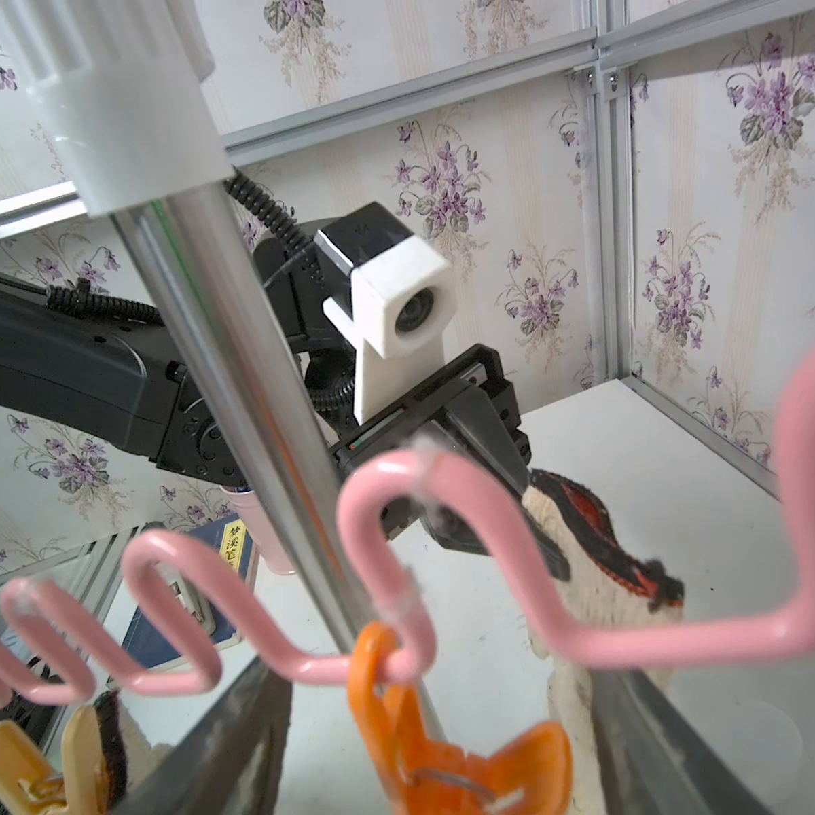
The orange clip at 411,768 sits 0.7 inches from the gripper's fingertips.
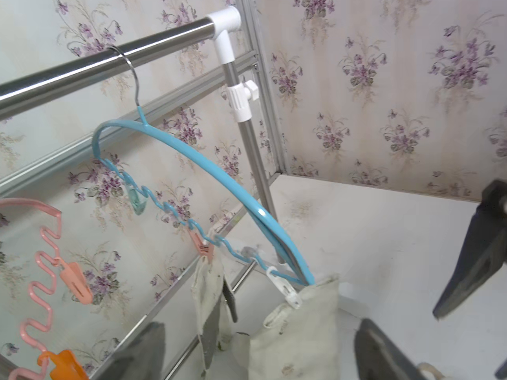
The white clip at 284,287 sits 9.3 inches from the gripper's fingertips.
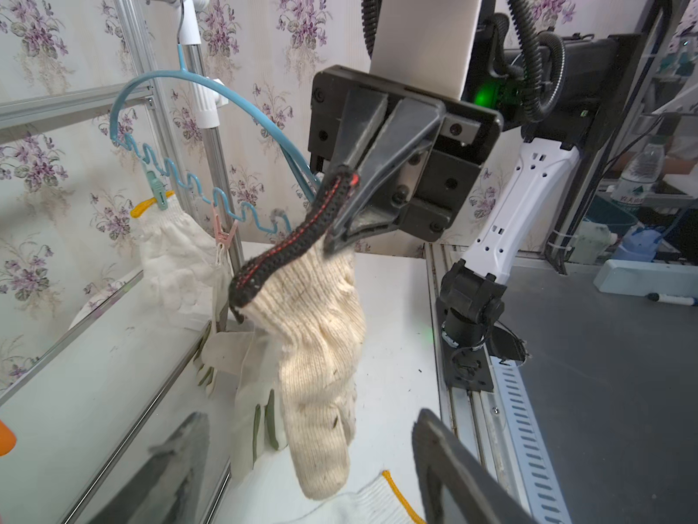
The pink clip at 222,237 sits 14.0 inches from the gripper's fingertips.
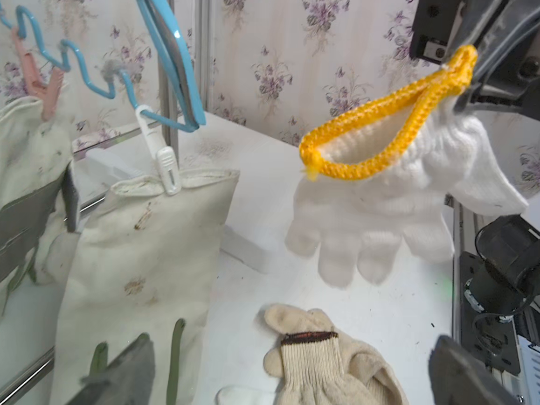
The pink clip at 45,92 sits 12.9 inches from the gripper's fingertips.
